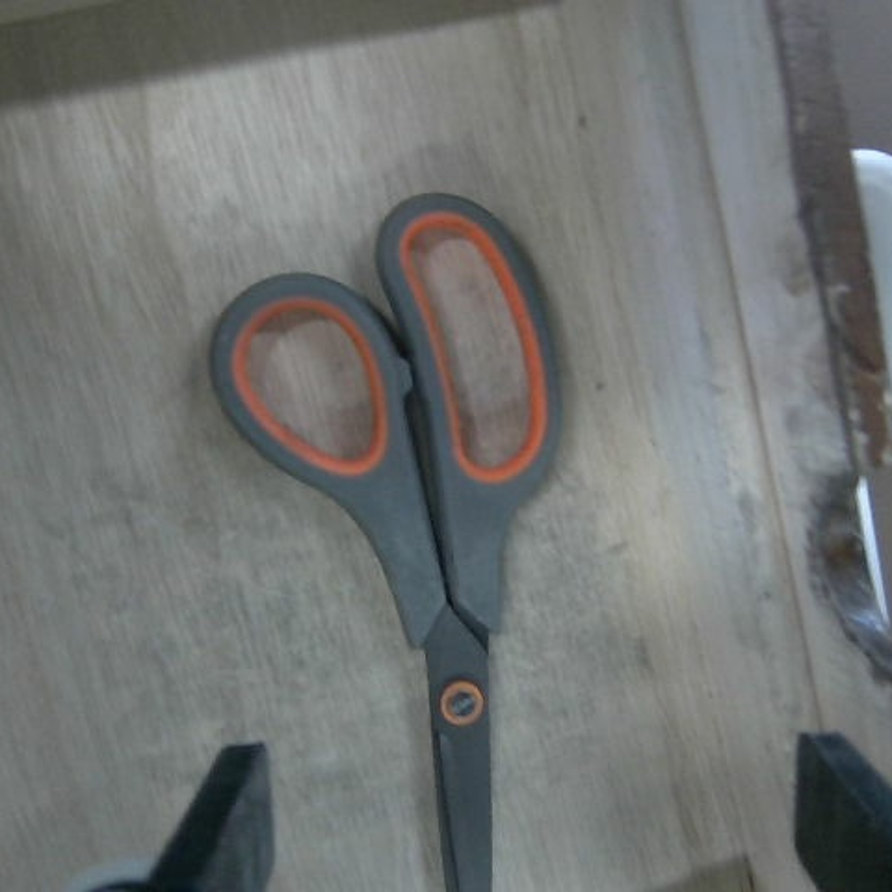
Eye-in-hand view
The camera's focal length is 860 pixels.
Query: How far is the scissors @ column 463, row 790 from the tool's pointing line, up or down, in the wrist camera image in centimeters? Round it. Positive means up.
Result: -3
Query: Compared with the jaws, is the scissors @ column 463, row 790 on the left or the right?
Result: left
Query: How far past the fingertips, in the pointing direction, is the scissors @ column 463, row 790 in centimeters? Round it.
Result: 5
